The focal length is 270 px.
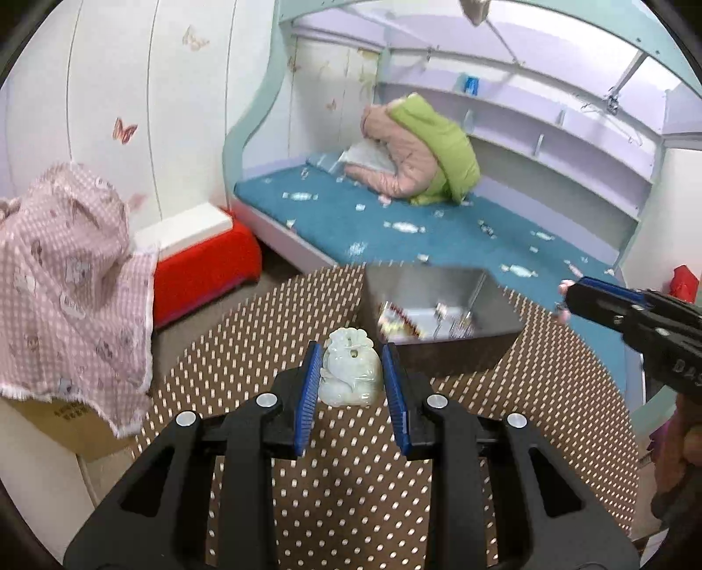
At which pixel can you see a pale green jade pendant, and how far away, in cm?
[349,373], 11.5 cm

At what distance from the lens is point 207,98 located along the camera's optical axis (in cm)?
91.1

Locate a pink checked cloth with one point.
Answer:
(66, 285)

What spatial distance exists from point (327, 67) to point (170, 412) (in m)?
1.765

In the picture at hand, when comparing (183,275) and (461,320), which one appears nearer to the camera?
(461,320)

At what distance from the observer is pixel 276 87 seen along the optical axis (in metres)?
1.113

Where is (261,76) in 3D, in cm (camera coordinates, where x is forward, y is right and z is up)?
(102.7, -46.2, 105.6)

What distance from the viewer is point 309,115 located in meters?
1.380

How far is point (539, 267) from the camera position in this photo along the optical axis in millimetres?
954

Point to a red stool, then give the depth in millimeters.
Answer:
[206,268], 1046 millimeters

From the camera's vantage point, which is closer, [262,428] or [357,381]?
[262,428]

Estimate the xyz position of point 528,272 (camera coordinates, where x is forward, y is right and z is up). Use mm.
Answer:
(912, 709, 37)

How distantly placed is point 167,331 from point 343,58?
6.036 feet

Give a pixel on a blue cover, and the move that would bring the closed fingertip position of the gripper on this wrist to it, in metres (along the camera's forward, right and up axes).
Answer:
[438,219], offset (1.042, 0.402, 0.320)

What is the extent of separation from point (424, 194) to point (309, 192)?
0.573 m

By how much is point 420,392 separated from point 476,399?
0.188 meters

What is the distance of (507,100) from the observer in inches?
43.31

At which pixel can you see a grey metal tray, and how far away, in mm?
(417, 280), 279 mm

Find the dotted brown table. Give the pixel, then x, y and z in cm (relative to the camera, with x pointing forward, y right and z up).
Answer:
[351, 482], at (16.3, 0.0, -15.3)

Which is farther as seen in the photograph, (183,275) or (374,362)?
(183,275)

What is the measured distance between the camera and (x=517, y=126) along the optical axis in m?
1.121

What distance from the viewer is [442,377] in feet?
0.797

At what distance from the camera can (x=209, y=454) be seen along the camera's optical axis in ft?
0.200
